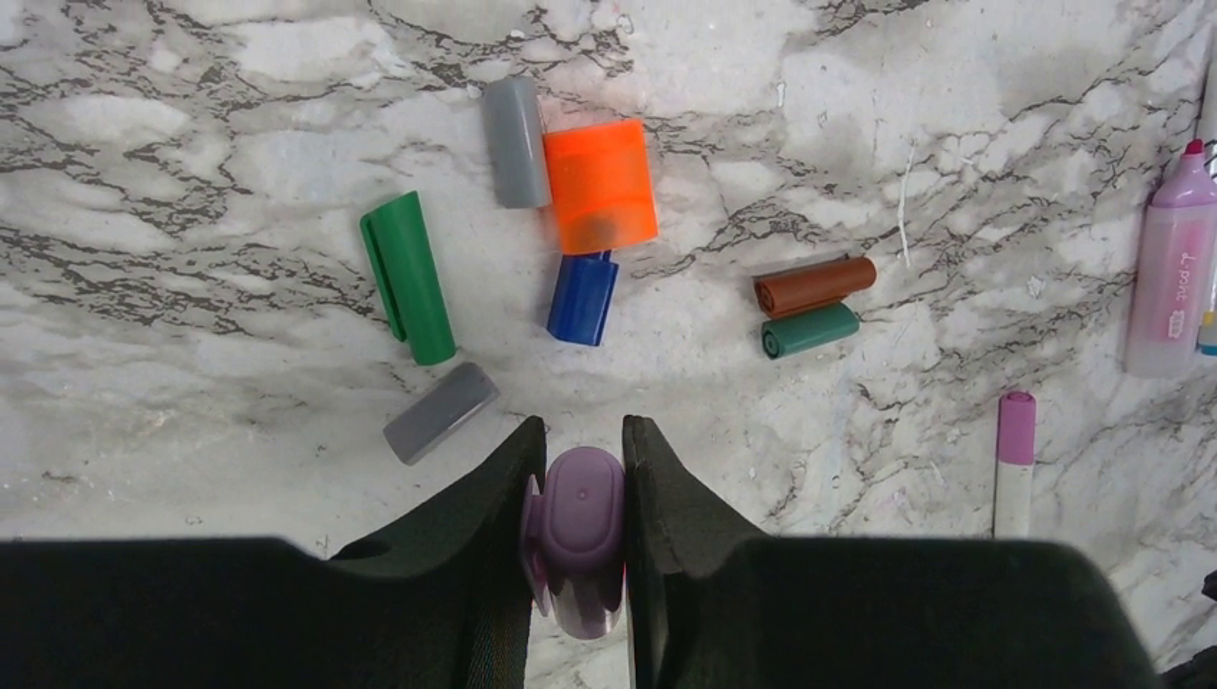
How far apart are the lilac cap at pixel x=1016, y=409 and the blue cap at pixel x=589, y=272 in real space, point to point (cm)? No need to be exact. About 20 cm.
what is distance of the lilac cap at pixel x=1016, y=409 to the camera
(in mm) About 256 mm.
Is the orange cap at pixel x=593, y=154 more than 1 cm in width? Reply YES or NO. YES.
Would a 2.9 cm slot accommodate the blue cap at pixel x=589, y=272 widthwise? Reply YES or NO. YES.
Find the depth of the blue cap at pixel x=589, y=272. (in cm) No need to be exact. About 16 cm.
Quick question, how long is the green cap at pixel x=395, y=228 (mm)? About 40 mm.
